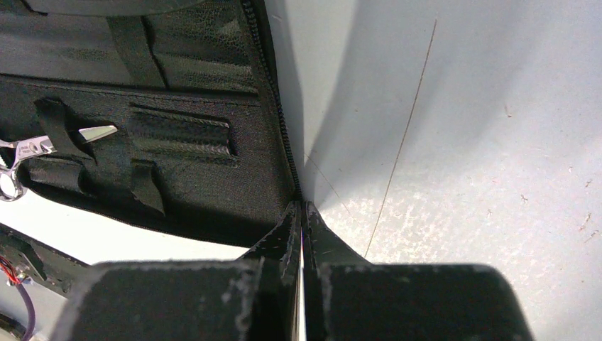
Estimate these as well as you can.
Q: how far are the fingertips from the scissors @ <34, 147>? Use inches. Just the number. 7
